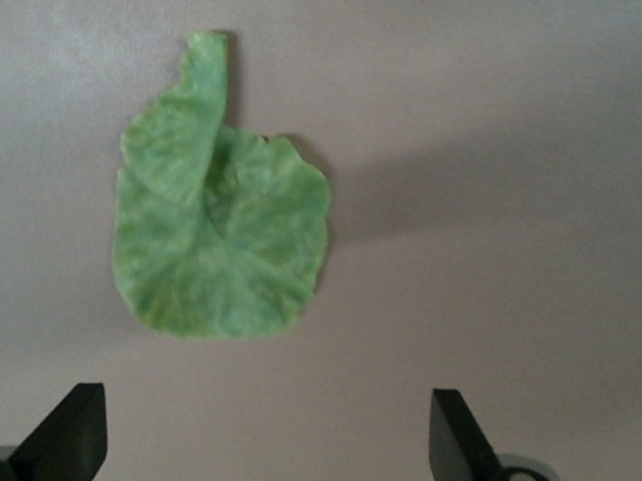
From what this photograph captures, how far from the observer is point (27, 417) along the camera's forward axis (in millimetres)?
310

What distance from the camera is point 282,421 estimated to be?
1.020 feet

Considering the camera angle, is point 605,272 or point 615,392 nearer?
point 605,272

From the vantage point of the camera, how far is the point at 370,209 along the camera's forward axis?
265 mm

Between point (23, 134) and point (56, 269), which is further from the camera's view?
point (56, 269)

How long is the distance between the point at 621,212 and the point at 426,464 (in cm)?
17.3

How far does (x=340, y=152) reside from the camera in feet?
0.835

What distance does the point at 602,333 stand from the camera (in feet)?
0.953

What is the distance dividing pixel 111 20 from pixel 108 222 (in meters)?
0.095

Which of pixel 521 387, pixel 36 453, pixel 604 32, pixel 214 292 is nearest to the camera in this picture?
pixel 36 453

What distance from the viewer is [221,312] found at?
0.281 metres

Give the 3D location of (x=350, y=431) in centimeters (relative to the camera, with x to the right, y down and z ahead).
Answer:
(1.6, 10.6, 31.3)

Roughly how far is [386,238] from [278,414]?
0.118 m

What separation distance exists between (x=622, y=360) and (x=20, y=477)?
0.285m

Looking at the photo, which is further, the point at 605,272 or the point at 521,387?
the point at 521,387

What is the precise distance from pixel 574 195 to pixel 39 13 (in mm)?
257

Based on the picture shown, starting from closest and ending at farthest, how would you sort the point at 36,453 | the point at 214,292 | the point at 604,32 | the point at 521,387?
the point at 36,453 → the point at 604,32 → the point at 214,292 → the point at 521,387

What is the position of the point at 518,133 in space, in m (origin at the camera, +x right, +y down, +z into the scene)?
(0.090, -0.049, 0.251)

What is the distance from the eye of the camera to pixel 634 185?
26.1 cm

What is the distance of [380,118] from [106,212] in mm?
140

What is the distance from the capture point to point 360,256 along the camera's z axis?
27.4 cm

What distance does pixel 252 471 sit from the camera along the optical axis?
0.324 metres

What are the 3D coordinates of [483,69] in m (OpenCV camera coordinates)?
(0.071, -0.076, 0.241)
